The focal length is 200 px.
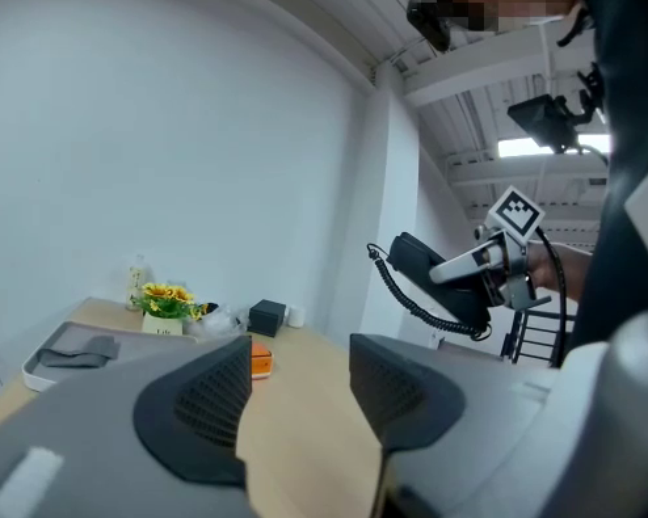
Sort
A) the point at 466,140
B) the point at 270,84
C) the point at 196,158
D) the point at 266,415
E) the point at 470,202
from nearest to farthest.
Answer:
1. the point at 266,415
2. the point at 196,158
3. the point at 270,84
4. the point at 466,140
5. the point at 470,202

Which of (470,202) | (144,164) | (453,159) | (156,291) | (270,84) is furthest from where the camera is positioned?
(470,202)

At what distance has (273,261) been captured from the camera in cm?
103.9

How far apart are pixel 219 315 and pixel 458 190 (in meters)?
4.167

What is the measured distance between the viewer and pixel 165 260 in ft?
2.233

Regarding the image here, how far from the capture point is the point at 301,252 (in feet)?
3.808

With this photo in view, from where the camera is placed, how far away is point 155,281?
65.7 cm

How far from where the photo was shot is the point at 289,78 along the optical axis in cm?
91.9

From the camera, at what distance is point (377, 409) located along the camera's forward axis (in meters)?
0.078

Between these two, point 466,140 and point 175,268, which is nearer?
point 175,268

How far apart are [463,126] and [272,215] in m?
2.708

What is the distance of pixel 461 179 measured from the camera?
2820 millimetres

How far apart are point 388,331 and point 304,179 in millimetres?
1258

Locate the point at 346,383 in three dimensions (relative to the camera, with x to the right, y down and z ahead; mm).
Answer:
(75, 378, 553)

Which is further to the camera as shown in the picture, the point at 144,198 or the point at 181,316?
the point at 144,198

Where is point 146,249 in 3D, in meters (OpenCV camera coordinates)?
(-0.718, -0.027, 0.622)

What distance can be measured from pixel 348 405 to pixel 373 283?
0.894 meters

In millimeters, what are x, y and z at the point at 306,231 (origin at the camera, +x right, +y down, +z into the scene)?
(-105, -165, 1167)

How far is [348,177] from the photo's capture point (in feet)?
4.477

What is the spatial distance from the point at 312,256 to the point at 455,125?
8.389 feet

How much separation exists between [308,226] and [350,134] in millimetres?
811

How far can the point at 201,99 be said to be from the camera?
650 mm

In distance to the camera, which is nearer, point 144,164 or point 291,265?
point 144,164
